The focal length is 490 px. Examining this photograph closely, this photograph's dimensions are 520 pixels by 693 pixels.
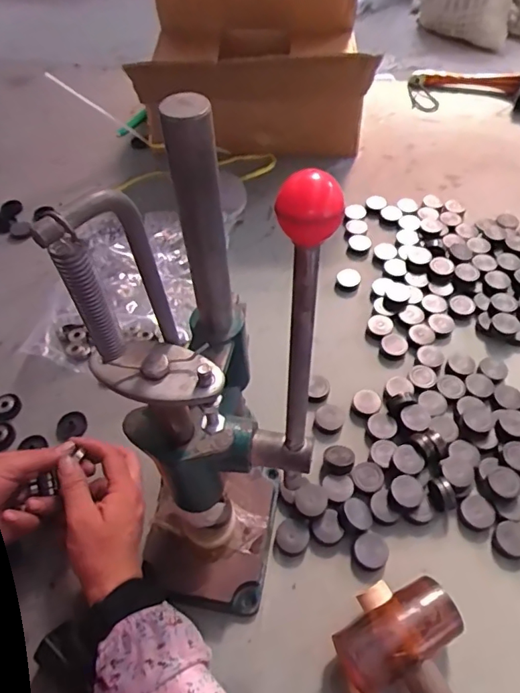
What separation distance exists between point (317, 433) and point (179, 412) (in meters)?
0.284

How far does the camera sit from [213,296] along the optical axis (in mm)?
358

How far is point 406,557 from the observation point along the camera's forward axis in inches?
18.91

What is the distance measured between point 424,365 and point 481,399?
7.4 cm

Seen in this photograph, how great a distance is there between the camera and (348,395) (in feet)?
1.917

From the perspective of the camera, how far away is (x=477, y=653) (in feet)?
1.418

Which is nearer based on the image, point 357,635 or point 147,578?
point 357,635

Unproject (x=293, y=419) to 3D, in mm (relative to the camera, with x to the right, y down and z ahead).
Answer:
(24, 51, 341)

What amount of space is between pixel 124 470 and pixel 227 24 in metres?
0.789

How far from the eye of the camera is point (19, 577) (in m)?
0.465

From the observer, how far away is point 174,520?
47.4 cm

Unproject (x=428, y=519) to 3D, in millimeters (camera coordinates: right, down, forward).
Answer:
(170, 174, 494)

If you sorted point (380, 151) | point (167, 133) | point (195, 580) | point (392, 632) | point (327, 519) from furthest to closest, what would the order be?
1. point (380, 151)
2. point (327, 519)
3. point (195, 580)
4. point (392, 632)
5. point (167, 133)

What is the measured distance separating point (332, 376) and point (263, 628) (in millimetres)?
284

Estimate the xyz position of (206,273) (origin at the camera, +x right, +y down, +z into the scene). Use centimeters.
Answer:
(-3.8, -5.1, 34.3)

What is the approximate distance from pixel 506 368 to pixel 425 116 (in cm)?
59.4

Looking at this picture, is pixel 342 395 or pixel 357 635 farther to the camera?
pixel 342 395

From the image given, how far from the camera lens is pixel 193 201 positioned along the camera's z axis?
295mm

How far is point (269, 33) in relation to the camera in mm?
886

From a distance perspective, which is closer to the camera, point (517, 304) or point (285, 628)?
point (285, 628)

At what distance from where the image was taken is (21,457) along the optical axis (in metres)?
0.447

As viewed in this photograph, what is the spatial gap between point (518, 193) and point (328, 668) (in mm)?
750

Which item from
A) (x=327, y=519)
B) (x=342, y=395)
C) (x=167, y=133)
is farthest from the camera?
(x=342, y=395)
